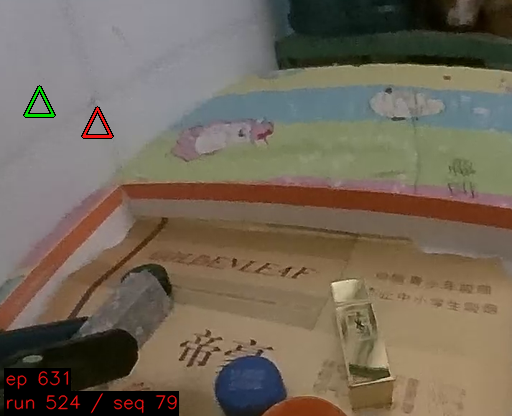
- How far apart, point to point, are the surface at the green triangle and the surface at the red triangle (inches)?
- Roughly 3.2 in.
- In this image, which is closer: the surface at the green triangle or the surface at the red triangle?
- Should be the surface at the green triangle.
